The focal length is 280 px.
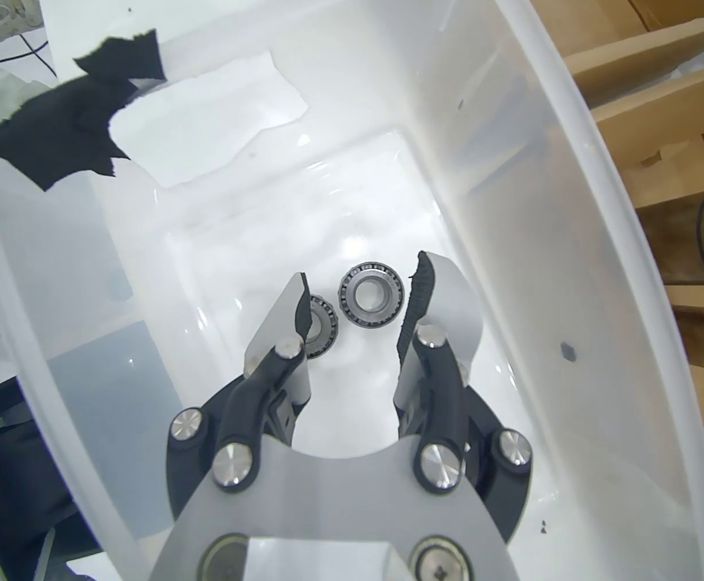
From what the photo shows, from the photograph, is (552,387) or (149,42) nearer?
(149,42)

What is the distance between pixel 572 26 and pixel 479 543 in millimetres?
297

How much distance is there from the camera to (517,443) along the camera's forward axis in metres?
0.070

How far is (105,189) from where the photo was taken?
0.543ft

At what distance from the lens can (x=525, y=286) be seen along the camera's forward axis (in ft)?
0.445

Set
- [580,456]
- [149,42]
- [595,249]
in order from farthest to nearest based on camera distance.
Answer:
[580,456] → [595,249] → [149,42]

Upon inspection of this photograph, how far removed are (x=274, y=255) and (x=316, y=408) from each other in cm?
9.9

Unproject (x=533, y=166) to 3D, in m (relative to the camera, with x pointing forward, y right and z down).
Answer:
(0.098, 0.067, -0.046)

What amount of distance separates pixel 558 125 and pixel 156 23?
10.15 inches

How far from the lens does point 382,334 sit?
17.5 cm

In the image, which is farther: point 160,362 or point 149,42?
point 160,362

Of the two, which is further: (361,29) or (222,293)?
(222,293)

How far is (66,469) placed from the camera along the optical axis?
0.075 meters

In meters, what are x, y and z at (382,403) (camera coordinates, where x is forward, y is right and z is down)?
(0.176, 0.018, 0.070)

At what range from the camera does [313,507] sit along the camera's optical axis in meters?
0.054

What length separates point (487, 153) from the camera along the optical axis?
117mm

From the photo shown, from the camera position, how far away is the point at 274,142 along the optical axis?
16.9cm

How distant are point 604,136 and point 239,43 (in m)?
0.158

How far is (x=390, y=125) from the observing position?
163 mm

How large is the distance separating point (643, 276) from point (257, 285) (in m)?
0.177

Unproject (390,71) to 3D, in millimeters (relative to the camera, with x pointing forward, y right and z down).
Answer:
(121, 18, -103)

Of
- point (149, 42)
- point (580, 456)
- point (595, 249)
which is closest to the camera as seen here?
point (149, 42)

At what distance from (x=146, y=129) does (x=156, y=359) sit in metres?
0.138
